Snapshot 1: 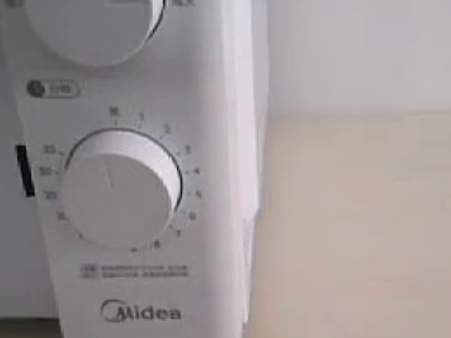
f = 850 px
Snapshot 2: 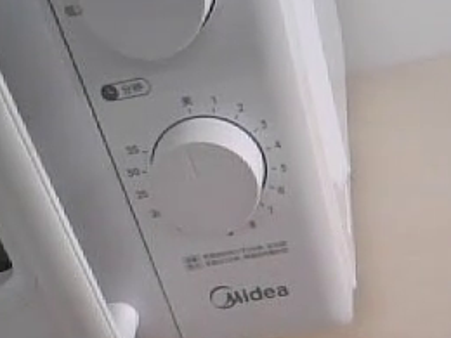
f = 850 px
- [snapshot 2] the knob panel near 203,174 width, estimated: 0.044 m
